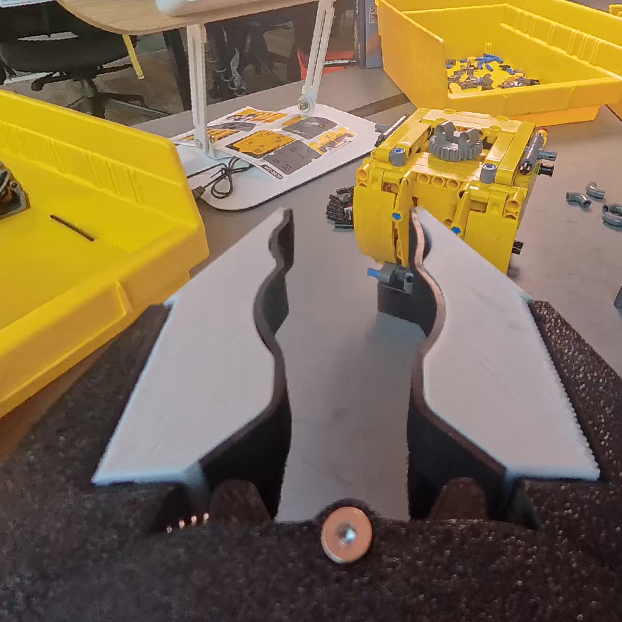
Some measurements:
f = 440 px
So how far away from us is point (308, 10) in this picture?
Roughly 201.9 centimetres.
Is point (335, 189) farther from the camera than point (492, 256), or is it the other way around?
Point (335, 189), it's more distant.
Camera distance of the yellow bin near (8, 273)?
34.5 centimetres.
